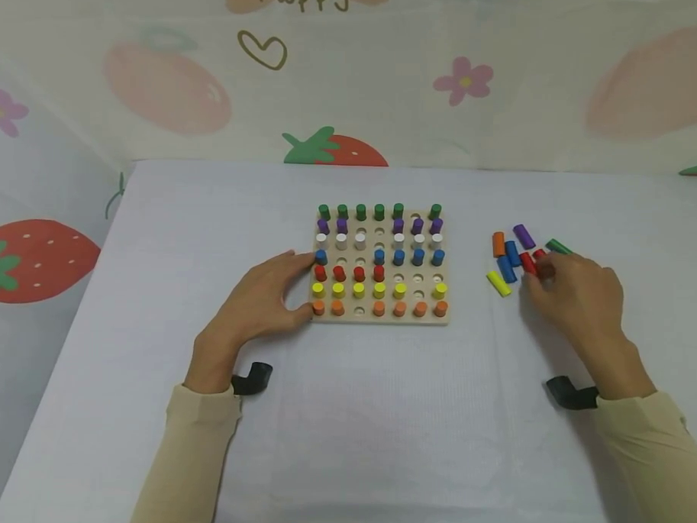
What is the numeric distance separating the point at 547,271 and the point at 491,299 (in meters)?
0.08

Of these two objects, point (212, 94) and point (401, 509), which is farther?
point (212, 94)

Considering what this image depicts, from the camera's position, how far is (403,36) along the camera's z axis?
1.422 feet

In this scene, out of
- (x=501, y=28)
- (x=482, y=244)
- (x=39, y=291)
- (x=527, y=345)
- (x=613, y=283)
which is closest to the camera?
(x=501, y=28)

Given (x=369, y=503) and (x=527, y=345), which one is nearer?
(x=369, y=503)

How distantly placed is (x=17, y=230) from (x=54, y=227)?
4.9 centimetres

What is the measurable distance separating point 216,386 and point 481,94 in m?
0.50

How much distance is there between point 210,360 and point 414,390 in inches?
9.86

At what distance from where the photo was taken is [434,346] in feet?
1.69

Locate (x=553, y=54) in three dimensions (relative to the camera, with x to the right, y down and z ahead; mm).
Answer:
(223, -250, 427)

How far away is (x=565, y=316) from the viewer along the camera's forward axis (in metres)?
0.42

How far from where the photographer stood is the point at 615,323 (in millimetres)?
423

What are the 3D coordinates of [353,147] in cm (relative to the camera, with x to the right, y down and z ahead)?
(0.7, -19.4, 60.6)

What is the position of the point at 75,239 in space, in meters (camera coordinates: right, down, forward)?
(-0.465, -0.042, 0.672)

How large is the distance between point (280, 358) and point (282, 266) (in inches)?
5.29

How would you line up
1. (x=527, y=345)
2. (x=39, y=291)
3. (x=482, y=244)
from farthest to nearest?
(x=39, y=291) → (x=482, y=244) → (x=527, y=345)

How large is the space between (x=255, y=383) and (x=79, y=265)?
46.0cm

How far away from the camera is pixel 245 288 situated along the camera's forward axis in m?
0.49

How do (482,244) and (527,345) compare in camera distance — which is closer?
(527,345)

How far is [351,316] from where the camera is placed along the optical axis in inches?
20.65

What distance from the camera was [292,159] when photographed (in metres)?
0.64

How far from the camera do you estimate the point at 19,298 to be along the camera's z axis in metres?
0.64

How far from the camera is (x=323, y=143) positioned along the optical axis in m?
0.60
